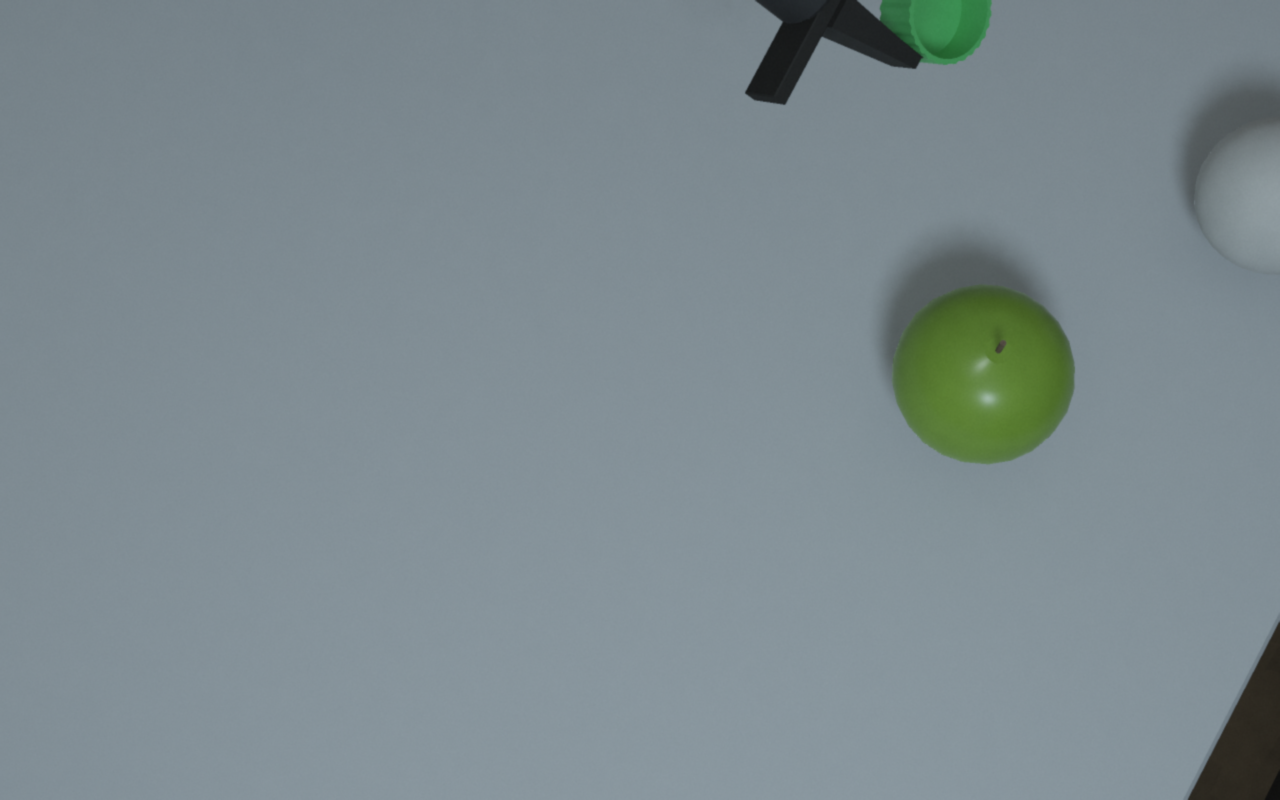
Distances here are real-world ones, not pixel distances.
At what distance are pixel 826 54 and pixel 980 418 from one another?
203mm

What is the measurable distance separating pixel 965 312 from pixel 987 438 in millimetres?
51

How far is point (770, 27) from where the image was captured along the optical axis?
81.0cm

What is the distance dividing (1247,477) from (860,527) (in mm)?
167

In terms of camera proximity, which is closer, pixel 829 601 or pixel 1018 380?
pixel 1018 380

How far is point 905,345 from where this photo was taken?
72.0cm

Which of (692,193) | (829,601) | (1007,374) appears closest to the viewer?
(1007,374)

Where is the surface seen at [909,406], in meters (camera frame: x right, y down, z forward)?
(0.110, 0.003, 0.718)

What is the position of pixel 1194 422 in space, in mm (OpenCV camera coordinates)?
(239, 10, 760)

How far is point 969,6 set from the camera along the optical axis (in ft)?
2.19

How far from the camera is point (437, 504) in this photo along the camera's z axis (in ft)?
2.47

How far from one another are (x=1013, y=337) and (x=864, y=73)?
169 millimetres

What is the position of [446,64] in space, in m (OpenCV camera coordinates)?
(-0.088, -0.153, 0.807)

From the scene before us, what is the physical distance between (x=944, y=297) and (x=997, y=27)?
6.34 inches

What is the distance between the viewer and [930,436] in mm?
717

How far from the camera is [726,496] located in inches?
29.63

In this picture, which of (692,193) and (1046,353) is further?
(692,193)

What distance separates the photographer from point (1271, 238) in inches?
28.62

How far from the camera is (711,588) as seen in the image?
0.74 metres

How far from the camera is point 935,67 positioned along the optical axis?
31.67 inches

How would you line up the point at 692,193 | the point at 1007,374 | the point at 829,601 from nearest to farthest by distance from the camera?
the point at 1007,374
the point at 829,601
the point at 692,193

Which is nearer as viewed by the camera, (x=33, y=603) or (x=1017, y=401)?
(x=1017, y=401)
